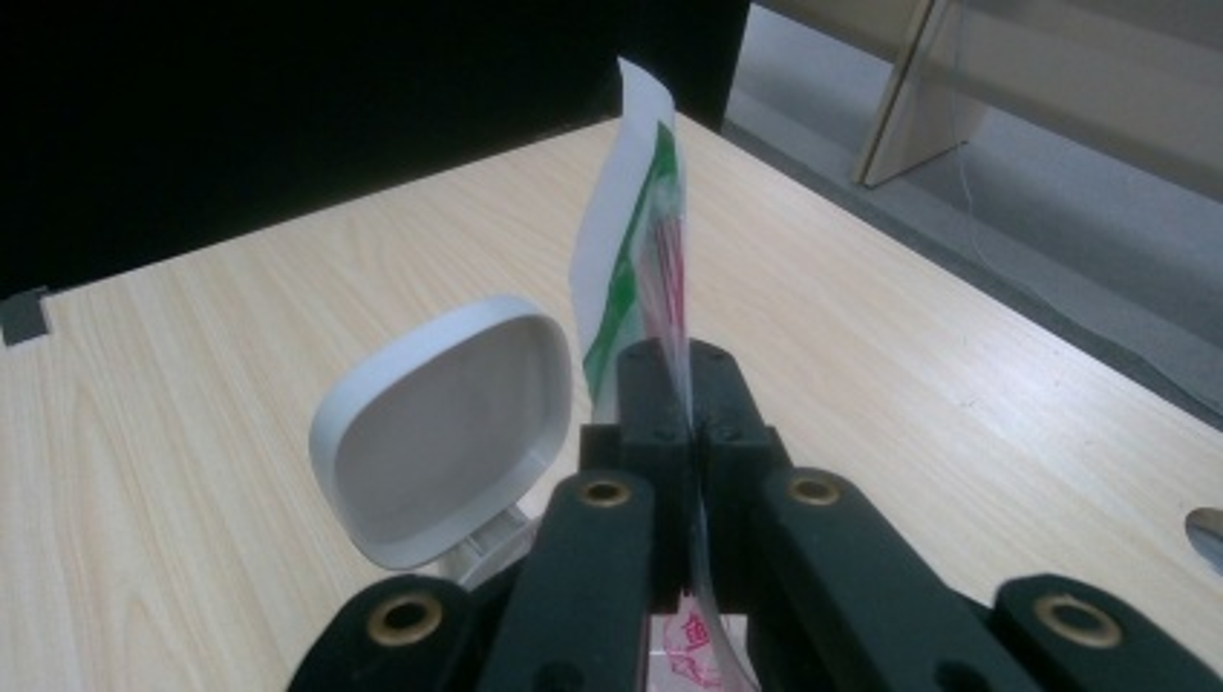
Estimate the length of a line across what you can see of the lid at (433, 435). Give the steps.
Real size ≈ 7.2 cm
Edge pixels: (331, 504), (564, 349)
Size in pixels = sqrt((564 - 331)^2 + (504 - 349)^2) = 280 px
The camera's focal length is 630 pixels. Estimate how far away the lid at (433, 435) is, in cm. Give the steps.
Distance = focal length * real size / size in pixels = 630 * 7.2 / 280 = 16.2 cm
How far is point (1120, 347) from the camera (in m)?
1.388
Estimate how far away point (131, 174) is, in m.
0.496
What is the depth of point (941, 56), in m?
1.490
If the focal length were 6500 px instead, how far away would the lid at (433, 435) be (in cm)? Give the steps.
Distance = focal length * real size / size in pixels = 6500 * 7.2 / 280 = 167.1 cm
